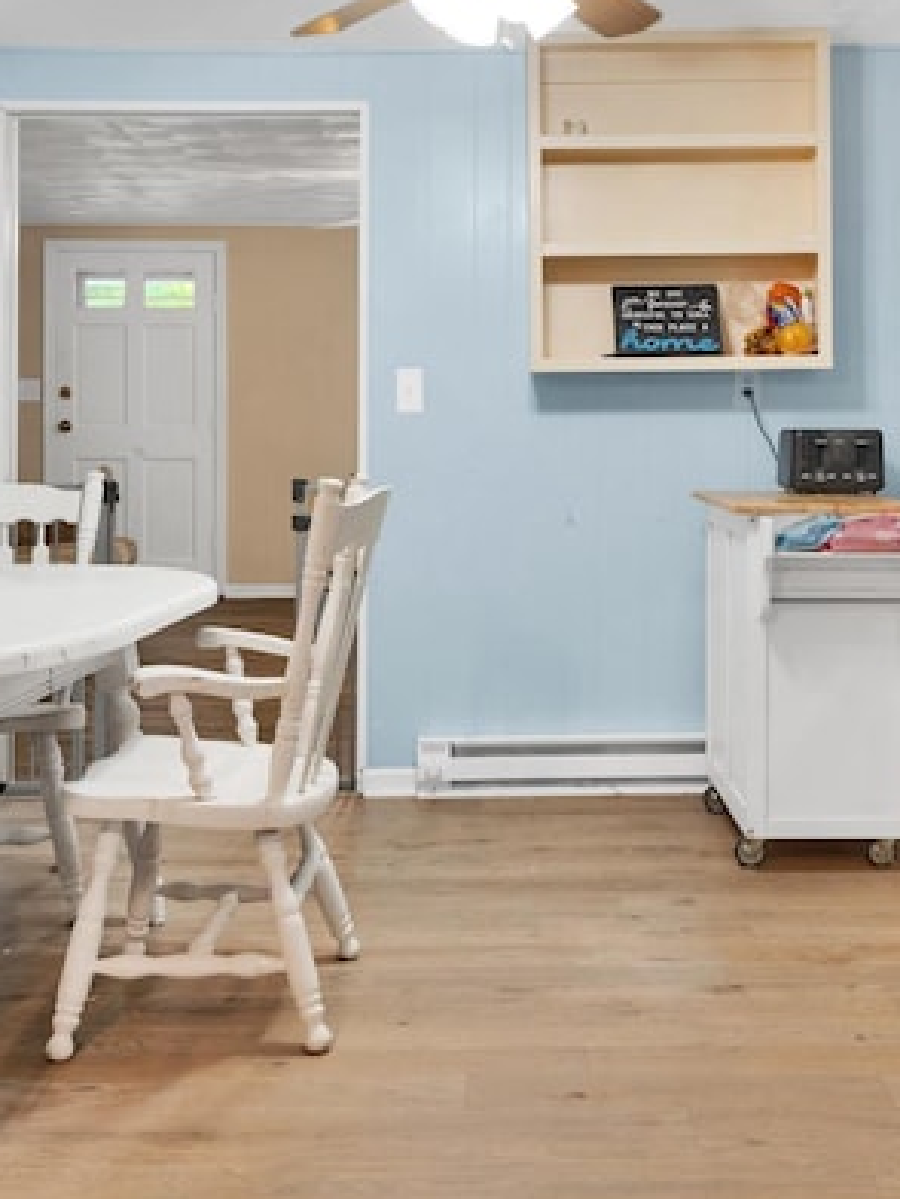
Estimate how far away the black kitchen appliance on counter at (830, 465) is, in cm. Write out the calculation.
Edge pixels: (777, 461), (884, 461)
Real size ~ 27.3 cm
Size in pixels = 884 - 777 = 107 px
Focal length ~ 1310 px
Distance = focal length * real size / size in pixels = 1310 * 27.3 / 107 = 334.2 cm
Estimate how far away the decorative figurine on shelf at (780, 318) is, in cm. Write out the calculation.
Edge pixels: (780, 280), (780, 356)
Real size ~ 21.1 cm
Size in pixels = 356 - 280 = 76 px
Distance = focal length * real size / size in pixels = 1310 * 21.1 / 76 = 363.7 cm
